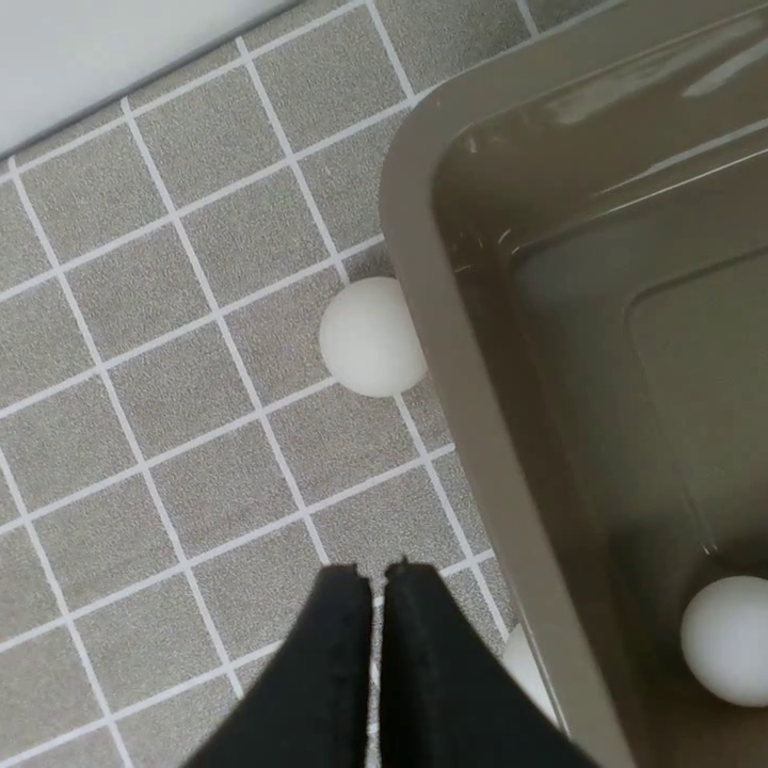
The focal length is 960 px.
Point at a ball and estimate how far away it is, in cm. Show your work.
Position in the image: (749, 636)
Edges: (749, 576), (749, 706)
Span in the image = 706 - 576 = 130 px
True span ≈ 4.1 cm
Distance = focal length × true span / span in the image = 960 × 4.1 / 130 = 30.3 cm
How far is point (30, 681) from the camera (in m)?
0.354
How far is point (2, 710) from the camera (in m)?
0.355
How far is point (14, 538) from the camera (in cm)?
35.7
